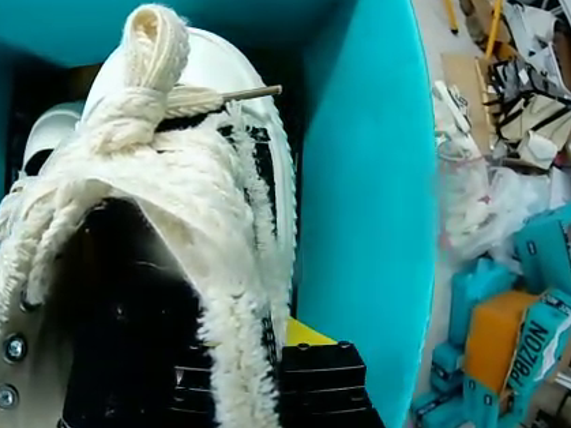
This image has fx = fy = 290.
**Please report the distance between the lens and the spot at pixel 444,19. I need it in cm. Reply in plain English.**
The depth of the spot at pixel 444,19 is 113.1 cm.

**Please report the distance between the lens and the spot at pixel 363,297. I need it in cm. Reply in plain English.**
The depth of the spot at pixel 363,297 is 13.2 cm.

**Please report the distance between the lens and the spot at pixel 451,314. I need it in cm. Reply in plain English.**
The depth of the spot at pixel 451,314 is 113.4 cm.

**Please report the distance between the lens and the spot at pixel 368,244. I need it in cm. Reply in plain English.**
The depth of the spot at pixel 368,244 is 13.0 cm.

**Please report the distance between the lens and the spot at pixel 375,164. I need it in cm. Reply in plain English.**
The depth of the spot at pixel 375,164 is 12.6 cm.

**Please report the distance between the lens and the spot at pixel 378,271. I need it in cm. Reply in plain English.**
The depth of the spot at pixel 378,271 is 12.2 cm.

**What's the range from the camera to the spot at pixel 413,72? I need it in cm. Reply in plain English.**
The distance from the camera to the spot at pixel 413,72 is 9.6 cm.

